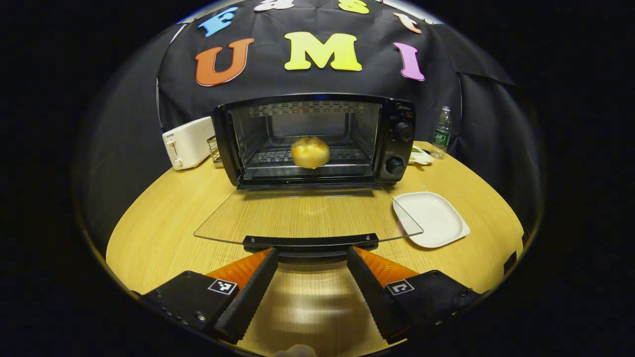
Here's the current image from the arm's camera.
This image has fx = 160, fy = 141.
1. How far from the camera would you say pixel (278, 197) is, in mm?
282 millimeters
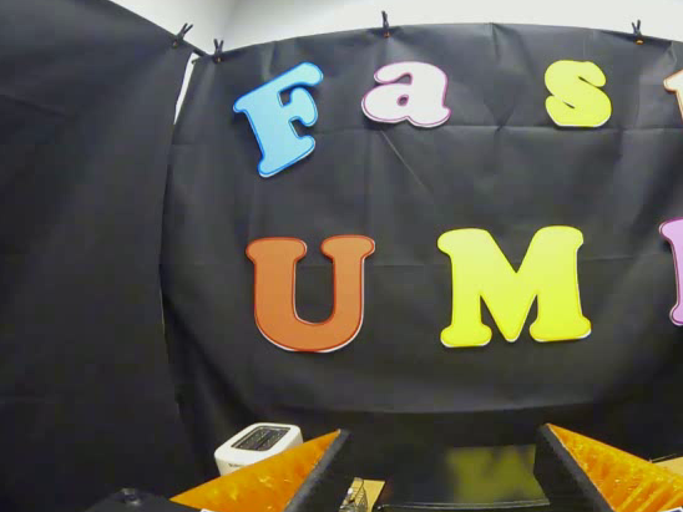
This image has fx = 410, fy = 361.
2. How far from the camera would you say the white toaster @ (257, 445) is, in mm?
639 millimeters
